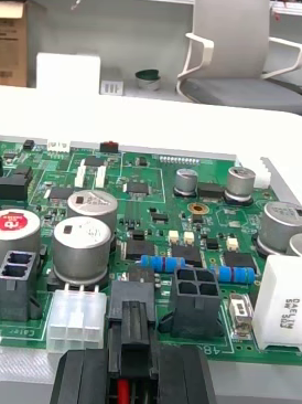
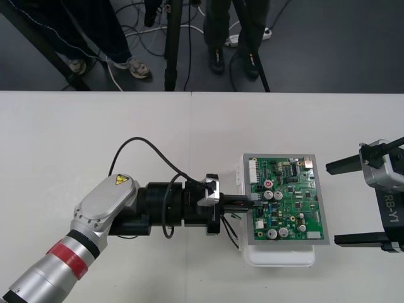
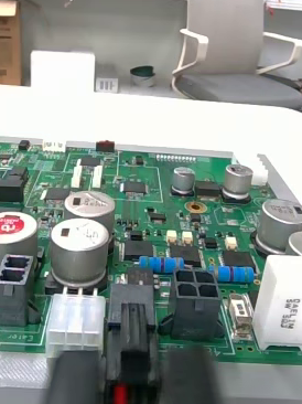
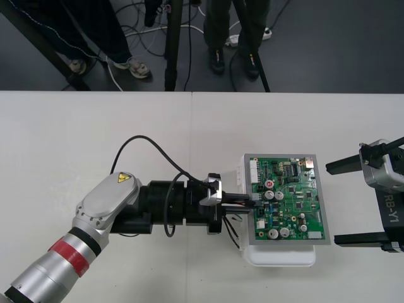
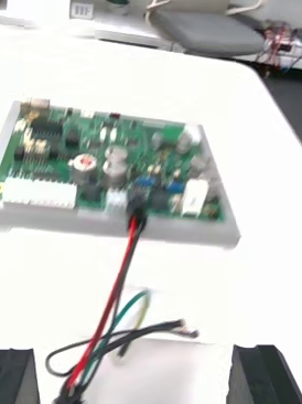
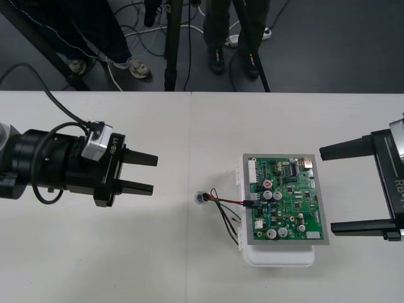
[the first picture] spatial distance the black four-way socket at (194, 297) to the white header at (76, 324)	3.3 cm.
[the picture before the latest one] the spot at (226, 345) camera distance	42.5 cm.
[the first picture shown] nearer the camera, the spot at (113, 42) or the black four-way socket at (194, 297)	The black four-way socket at (194, 297).
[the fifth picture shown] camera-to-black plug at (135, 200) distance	32.1 cm.
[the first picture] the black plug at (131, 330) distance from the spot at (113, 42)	285.8 cm.
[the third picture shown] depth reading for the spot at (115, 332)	11.5 cm.
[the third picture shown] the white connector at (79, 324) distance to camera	11.8 cm.
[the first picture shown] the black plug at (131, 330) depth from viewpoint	11.1 cm.
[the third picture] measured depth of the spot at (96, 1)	260.7 cm.
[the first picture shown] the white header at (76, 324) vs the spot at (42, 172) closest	The white header at (76, 324).
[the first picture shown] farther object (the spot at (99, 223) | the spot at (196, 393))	The spot at (99, 223).
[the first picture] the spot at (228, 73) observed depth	211.6 cm.
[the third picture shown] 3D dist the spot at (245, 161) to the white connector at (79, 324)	13.7 cm.
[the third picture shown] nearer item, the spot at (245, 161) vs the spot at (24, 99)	The spot at (245, 161).
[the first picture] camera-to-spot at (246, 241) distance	17.7 cm.
